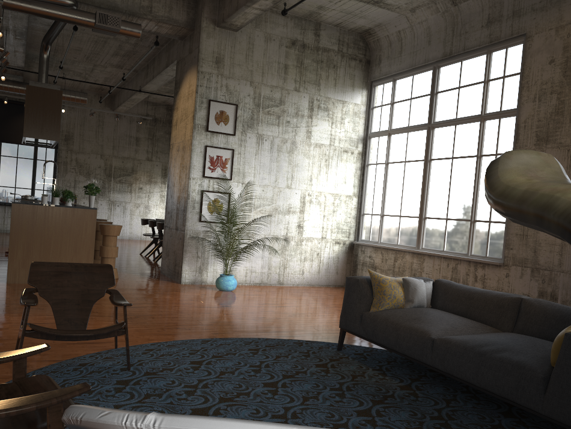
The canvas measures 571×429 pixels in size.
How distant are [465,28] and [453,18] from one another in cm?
37

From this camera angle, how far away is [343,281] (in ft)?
36.8

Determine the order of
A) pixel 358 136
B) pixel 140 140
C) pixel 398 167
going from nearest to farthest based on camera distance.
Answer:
1. pixel 398 167
2. pixel 358 136
3. pixel 140 140

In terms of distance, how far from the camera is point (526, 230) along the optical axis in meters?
7.58

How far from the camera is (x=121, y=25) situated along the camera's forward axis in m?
9.12

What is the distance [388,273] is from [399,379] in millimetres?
5508

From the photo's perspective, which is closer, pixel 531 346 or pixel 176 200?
pixel 531 346

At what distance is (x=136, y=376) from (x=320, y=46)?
26.9ft

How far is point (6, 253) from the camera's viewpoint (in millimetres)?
11976

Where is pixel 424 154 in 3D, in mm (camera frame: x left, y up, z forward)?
(-2504, 1069, 9646)

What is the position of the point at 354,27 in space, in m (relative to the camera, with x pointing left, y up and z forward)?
(-1.39, 3.74, 10.85)

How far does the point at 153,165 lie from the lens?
20.4 meters

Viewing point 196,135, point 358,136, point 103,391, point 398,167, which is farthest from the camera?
point 358,136

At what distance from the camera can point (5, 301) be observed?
677 cm

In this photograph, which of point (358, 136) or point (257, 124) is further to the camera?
point (358, 136)

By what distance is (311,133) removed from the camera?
1073 cm

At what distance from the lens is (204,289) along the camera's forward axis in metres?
9.27

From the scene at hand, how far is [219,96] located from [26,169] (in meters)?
11.6

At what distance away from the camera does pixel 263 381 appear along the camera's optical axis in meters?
4.40

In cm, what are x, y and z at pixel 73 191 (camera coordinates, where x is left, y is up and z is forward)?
(763, 84, 1914)

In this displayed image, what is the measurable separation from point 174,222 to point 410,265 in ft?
14.9

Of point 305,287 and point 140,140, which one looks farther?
point 140,140

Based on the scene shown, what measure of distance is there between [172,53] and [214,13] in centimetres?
303
